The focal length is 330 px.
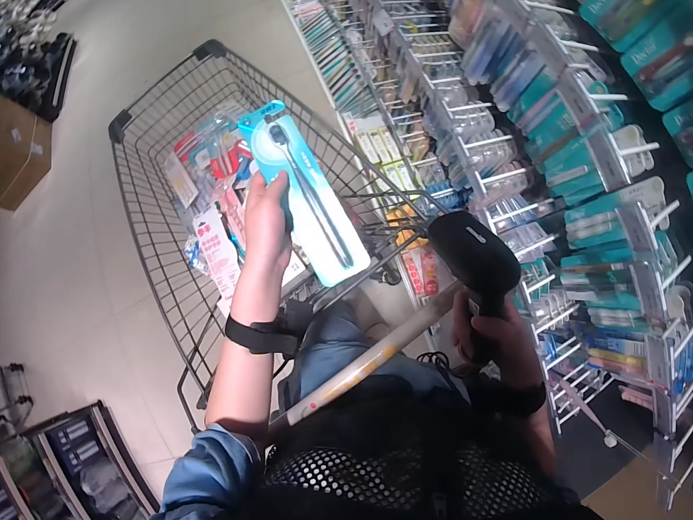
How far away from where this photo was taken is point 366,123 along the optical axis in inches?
49.08

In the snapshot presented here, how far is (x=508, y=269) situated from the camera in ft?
0.911

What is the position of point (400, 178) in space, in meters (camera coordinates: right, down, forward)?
(0.198, -0.305, 1.180)

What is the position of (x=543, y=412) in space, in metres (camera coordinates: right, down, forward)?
(0.233, 0.179, 0.306)

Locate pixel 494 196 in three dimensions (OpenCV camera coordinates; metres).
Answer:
(0.296, -0.134, 0.607)

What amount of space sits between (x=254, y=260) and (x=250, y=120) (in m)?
0.179

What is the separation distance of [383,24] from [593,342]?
0.769 metres

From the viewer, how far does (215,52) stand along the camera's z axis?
657mm

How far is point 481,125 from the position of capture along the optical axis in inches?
23.19

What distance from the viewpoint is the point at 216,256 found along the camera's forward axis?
0.721 meters

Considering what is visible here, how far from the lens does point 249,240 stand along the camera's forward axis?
330mm

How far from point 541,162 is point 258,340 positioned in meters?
0.516

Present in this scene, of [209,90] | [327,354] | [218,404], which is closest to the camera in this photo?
[218,404]

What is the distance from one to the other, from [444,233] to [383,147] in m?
0.962

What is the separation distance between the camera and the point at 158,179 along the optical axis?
2.739 feet

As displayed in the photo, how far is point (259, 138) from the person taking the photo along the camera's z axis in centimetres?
36.6

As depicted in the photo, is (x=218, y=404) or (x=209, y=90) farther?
(x=209, y=90)

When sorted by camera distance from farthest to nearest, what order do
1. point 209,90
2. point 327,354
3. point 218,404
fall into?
point 209,90 > point 327,354 > point 218,404

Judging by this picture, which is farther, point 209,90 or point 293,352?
point 209,90

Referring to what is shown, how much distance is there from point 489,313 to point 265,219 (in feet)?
0.796

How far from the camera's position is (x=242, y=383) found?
0.323m

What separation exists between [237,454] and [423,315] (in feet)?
0.890
